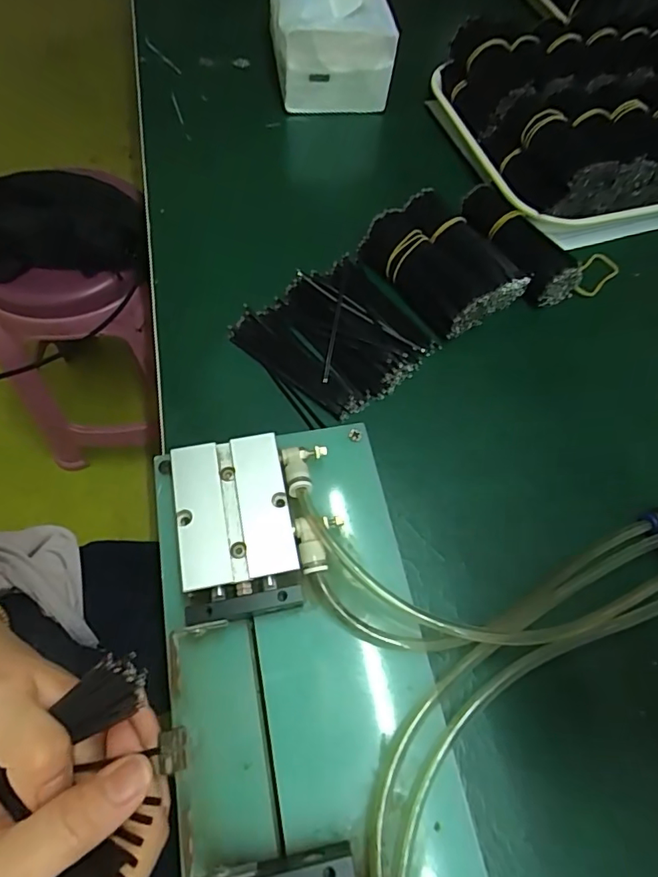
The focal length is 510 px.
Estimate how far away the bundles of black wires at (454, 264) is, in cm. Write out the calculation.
Edge pixels: (385, 211), (489, 315)
Physical size ≈ 10.5 cm
Apparent size = sqrt((489 - 385)^2 + (315 - 211)^2) = 147 px
Depth = focal length * physical size / apparent size = 510 * 10.5 / 147 = 36.4 cm
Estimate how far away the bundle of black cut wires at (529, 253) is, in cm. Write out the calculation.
Edge pixels: (466, 195), (568, 298)
Physical size ≈ 10.7 cm
Apparent size = sqrt((568 - 466)^2 + (298 - 195)^2) = 145 px
Depth = focal length * physical size / apparent size = 510 * 10.7 / 145 = 37.6 cm
